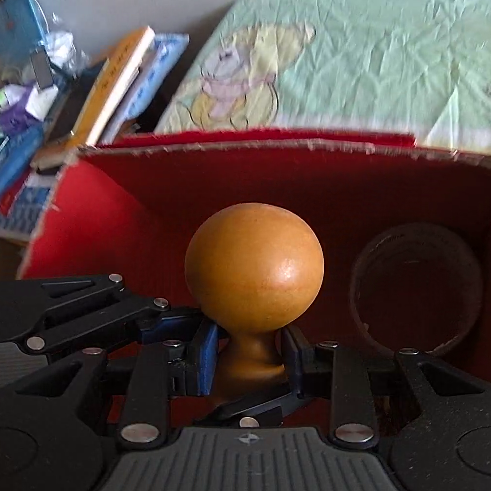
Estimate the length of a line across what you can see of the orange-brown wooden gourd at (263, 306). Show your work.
True span ≈ 6.6 cm
Edges: (241, 203), (279, 381)
Span in the image = √((279 − 241)² + (381 − 203)²) = 182 px
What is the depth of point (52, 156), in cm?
48.2
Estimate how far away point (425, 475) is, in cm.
4.3
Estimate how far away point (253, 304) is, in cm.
11.6
